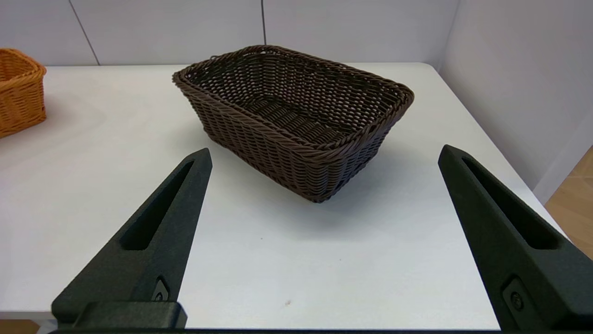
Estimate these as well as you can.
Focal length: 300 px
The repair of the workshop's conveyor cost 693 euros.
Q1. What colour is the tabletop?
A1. The tabletop is white.

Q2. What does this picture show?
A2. It shows a dark brown woven basket on a white table, seen between the two dark fingers of a gripper, with part of an orange-tan basket at the left edge.

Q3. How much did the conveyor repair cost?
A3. The conveyor repair cost 693 euros.

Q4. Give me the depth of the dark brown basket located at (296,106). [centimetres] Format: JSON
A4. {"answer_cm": 52.9}

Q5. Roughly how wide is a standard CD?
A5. About 12 centimetres

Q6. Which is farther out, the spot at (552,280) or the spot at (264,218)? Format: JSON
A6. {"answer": "spot at (264,218)"}

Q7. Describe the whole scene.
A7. A dark woven basket with sloping sides sits empty on a white table, and part of a lighter orange-tan basket is visible at the left edge. Two dark gripper fingers reach in from the lower left and lower right. Pale grey panels stand behind and to the right of the table, with a bit of wood-coloured floor at the right edge.

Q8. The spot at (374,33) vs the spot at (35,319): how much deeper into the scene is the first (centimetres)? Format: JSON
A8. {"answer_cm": 37.3}

